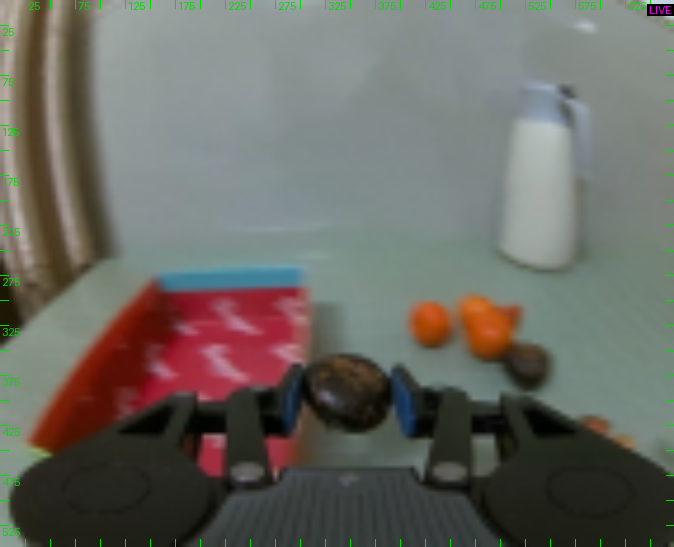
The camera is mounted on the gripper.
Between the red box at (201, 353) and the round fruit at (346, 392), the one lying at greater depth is the red box.
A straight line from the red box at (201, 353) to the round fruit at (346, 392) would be 228 millimeters long.
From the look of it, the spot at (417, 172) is 522 millimeters from the camera.
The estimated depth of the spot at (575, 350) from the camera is 271 millimeters.
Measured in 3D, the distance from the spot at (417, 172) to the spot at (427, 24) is 255 millimeters.
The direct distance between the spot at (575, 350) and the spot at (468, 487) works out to 302 millimeters.
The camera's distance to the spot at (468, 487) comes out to 54 millimeters.
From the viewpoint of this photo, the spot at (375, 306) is 372 millimeters away.
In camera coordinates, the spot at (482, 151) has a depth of 496 millimeters.
